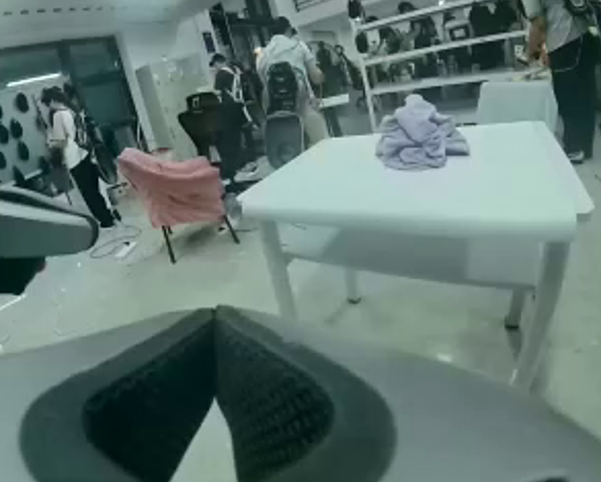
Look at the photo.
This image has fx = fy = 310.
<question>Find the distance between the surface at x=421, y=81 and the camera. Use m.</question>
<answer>Looks like 3.36 metres.</answer>
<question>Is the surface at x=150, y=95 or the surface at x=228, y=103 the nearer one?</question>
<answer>I'd say the surface at x=228, y=103.</answer>
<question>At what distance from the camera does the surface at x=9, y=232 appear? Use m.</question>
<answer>That's 0.14 metres.</answer>
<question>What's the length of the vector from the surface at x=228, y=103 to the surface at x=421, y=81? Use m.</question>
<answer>About 2.37 metres, straight-line.</answer>
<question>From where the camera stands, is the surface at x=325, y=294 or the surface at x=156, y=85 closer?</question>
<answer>The surface at x=325, y=294 is closer.</answer>
